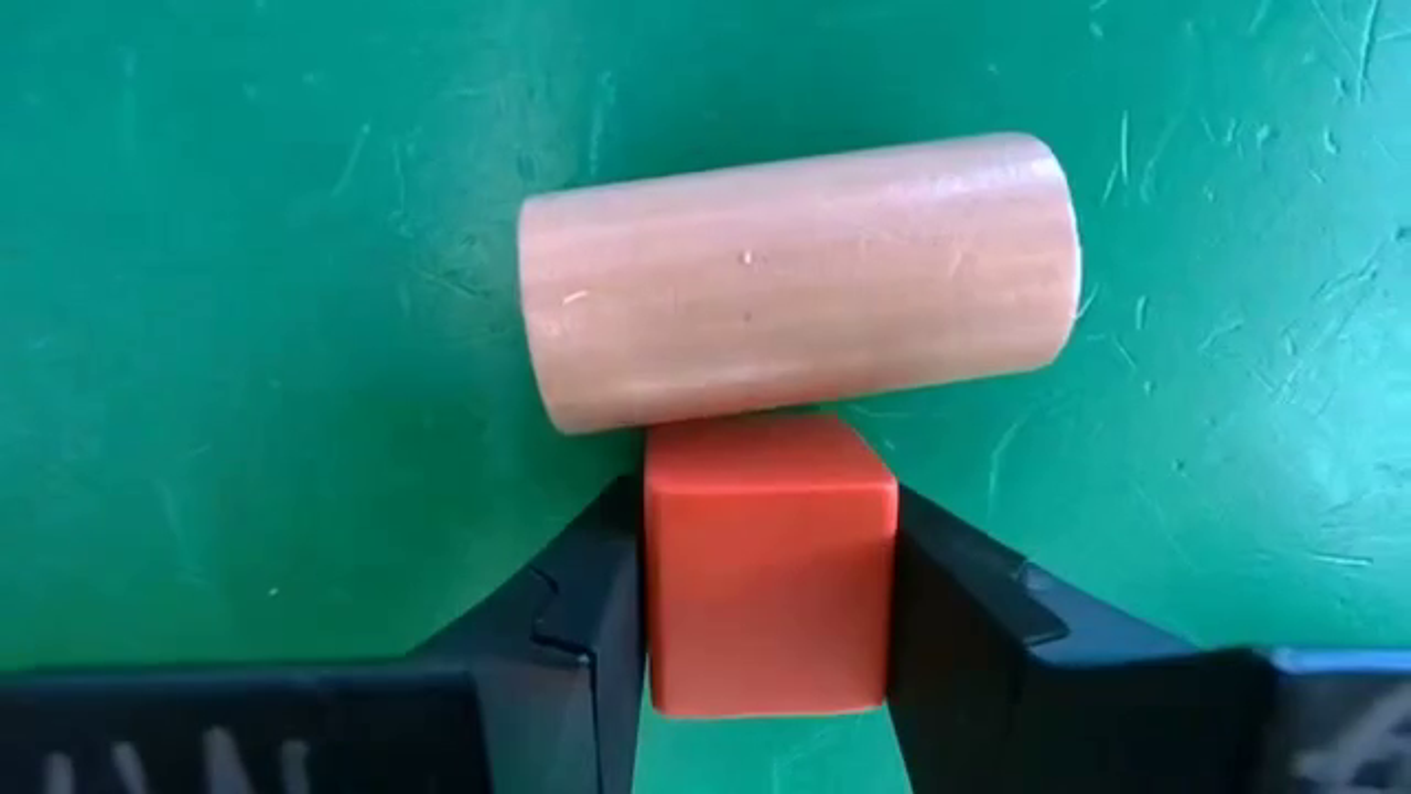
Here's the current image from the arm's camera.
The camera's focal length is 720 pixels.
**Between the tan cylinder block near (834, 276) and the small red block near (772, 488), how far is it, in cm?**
2.4 centimetres

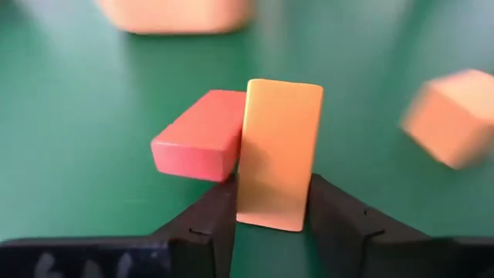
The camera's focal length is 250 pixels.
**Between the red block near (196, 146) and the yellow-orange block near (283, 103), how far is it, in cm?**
3.6 centimetres

